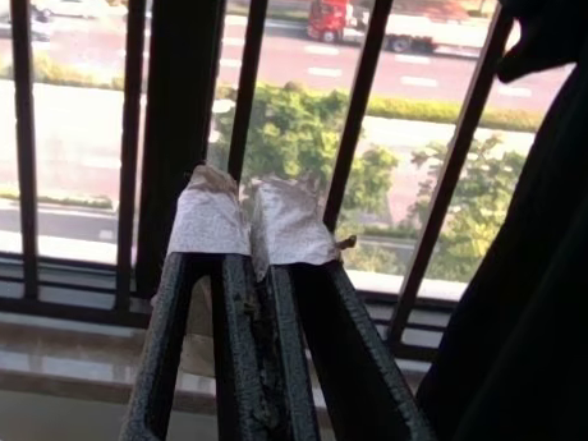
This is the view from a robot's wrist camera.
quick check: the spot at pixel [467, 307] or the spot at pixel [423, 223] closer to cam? the spot at pixel [467, 307]
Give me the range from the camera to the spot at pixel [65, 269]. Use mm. roughly 1159 millimetres
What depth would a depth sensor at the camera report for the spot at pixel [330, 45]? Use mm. roughly 931 millimetres
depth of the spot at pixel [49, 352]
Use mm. roughly 1119 millimetres
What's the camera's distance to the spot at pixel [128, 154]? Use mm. roughly 1023 millimetres
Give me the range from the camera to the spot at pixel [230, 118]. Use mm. roughly 1000 millimetres
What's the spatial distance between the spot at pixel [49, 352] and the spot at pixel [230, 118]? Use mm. roughly 417 millimetres
